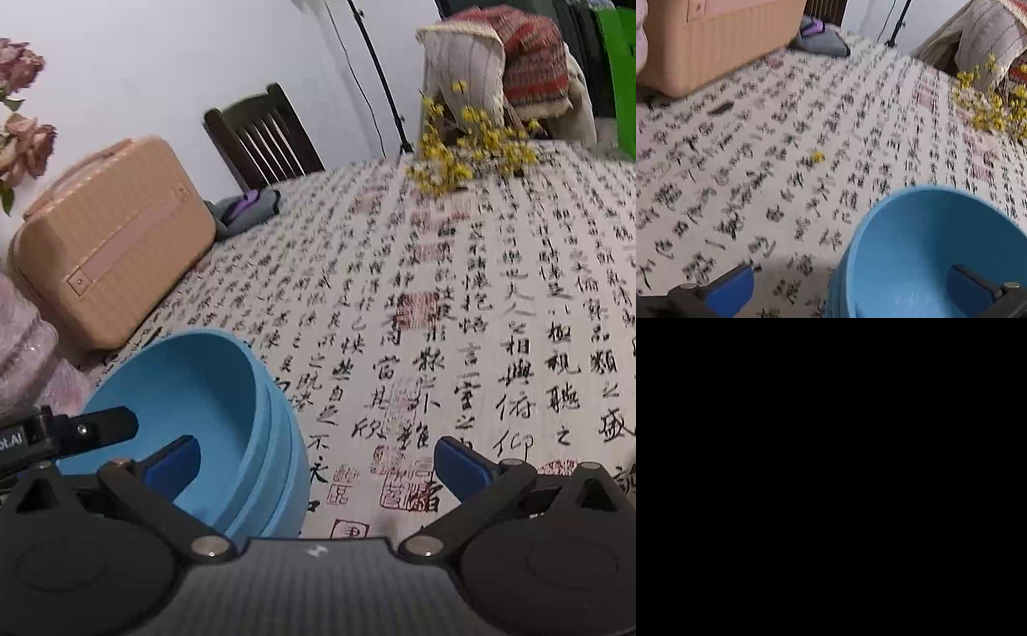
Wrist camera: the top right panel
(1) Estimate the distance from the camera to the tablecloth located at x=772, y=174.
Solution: 308 mm
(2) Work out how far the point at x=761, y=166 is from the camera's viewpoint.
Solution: 311 mm
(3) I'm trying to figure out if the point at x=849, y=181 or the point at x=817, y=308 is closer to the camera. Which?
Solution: The point at x=817, y=308
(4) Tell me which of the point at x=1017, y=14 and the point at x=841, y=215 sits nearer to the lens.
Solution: The point at x=841, y=215
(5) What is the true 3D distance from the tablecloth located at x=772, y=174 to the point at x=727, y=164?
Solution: 49 mm
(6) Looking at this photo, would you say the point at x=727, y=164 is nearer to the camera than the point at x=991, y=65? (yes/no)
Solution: Yes
